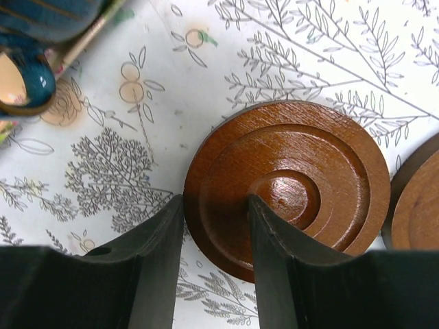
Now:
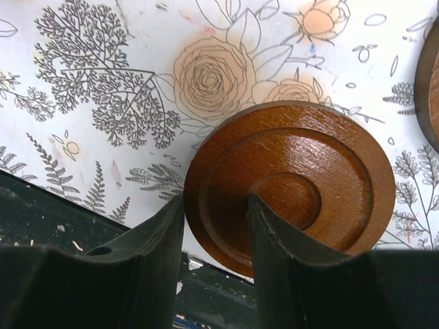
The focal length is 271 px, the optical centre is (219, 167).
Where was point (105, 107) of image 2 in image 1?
[124, 215]
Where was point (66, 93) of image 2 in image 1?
[90, 201]
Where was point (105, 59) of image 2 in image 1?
[130, 178]
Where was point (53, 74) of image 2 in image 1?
[81, 186]
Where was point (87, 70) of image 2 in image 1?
[112, 185]
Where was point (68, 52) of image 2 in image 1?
[98, 170]
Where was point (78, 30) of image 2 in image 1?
[109, 155]
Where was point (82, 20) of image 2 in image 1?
[114, 149]
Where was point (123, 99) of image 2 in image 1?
[141, 210]
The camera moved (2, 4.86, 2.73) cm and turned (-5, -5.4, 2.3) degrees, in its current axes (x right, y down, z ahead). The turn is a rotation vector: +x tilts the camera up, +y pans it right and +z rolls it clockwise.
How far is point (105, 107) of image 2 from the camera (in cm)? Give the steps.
In image 1: (124, 215)
Lens distortion: small
Corrected for the turn = (124, 215) rotated by (5, 5.4, -2.3) degrees = (154, 193)
Shift in y = 193 - 107 = 86 px
Pixels from centre = 193 - 167 = 26 px
Depth = (focal length · move down - pixels from centre · move ahead) / shift = (271 · 4.86 - 26 · 2.73) / 86 = (1317.06 - 70.98) / 86 = 1246.08 / 86 = 14.5 cm
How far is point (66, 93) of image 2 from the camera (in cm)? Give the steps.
In image 1: (90, 201)
Lens distortion: small
Corrected for the turn = (90, 201) rotated by (5, 5.4, -2.3) degrees = (122, 181)
Shift in y = 181 - 93 = 88 px
Pixels from centre = 181 - 167 = 14 px
Depth = (focal length · move down - pixels from centre · move ahead) / shift = (271 · 4.86 - 14 · 2.73) / 88 = (1317.06 - 38.22) / 88 = 1278.84 / 88 = 14.5 cm
